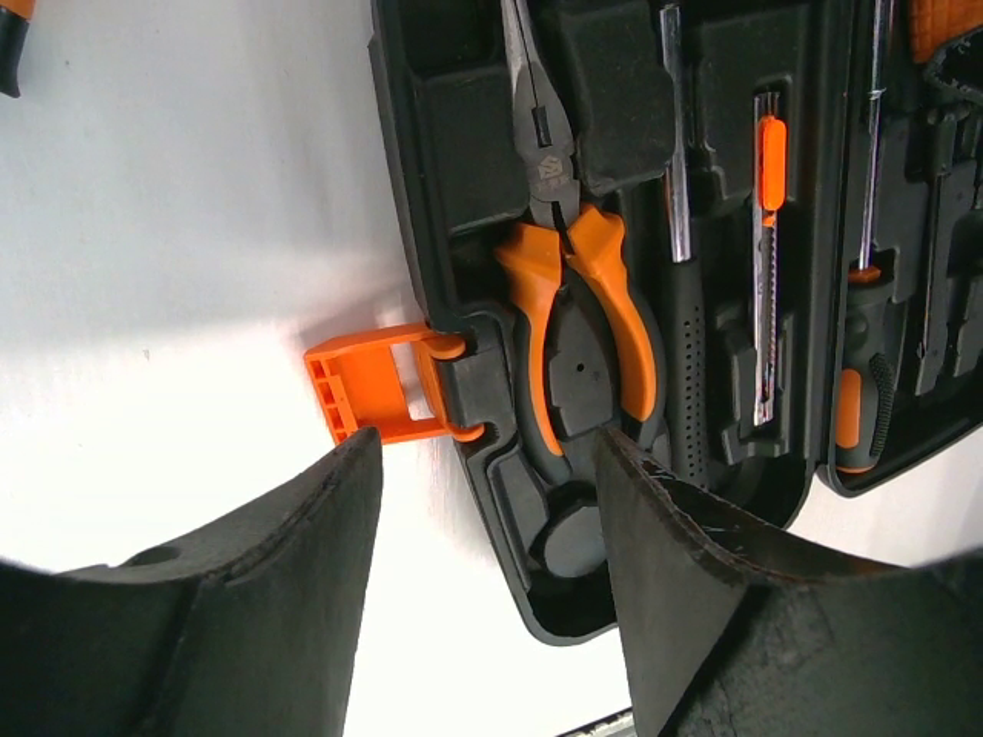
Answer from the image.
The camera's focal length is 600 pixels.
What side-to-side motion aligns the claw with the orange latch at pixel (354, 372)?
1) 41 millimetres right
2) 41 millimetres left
2) 41 millimetres left
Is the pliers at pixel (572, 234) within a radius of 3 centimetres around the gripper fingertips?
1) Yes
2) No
2) No
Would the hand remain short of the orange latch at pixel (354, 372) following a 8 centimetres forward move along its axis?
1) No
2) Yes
1) No
